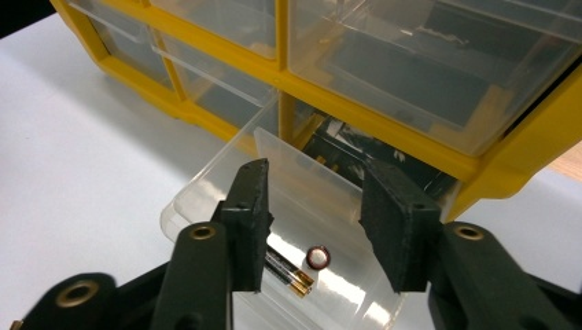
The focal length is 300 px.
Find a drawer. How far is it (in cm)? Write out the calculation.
Location: (448, 63)
Edge pixels: (302, 77), (556, 77)
Apparent size = 556 - 302 = 254 px
Real size ≈ 11.1 cm
Depth = focal length · real size / apparent size = 300 · 11.1 / 254 = 13.1 cm
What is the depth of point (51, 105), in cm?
32.6
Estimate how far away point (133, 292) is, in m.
0.062
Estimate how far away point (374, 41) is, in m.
0.133
